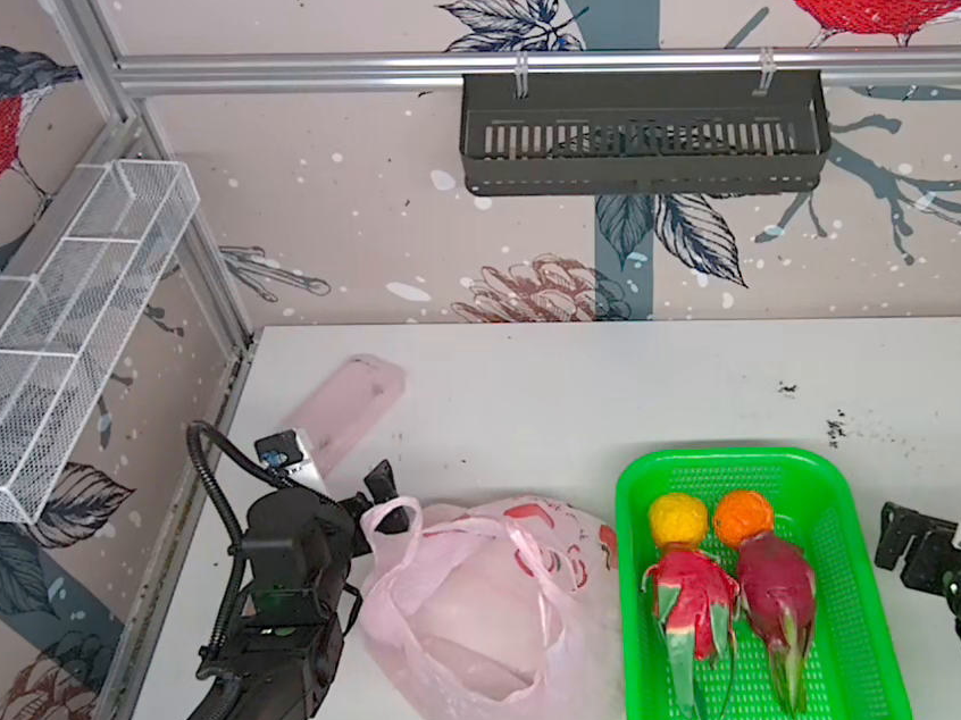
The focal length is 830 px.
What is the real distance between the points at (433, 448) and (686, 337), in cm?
41.9
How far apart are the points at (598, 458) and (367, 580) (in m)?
0.39
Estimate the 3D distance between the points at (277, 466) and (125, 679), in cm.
42.5
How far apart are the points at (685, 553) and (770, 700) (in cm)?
17.6
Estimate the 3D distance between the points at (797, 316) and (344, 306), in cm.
69.2
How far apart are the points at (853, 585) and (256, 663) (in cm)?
59.3
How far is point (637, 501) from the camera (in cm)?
97.0
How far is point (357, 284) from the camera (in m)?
1.24
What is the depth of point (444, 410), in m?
1.16
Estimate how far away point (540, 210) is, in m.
1.15
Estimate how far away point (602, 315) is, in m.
1.28
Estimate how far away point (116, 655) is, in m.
0.97
